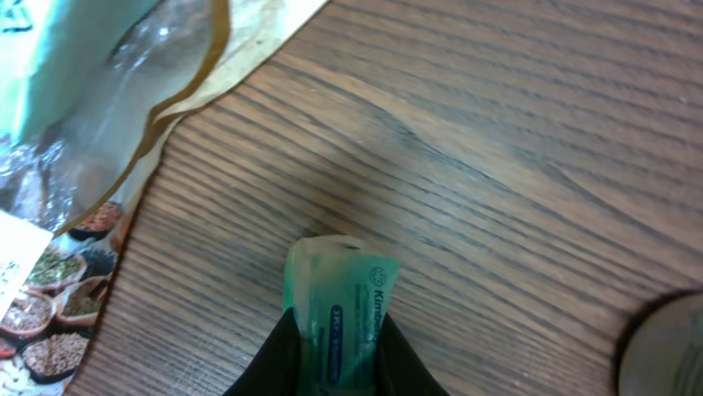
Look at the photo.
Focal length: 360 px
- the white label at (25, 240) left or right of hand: left
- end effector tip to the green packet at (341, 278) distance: 3 cm
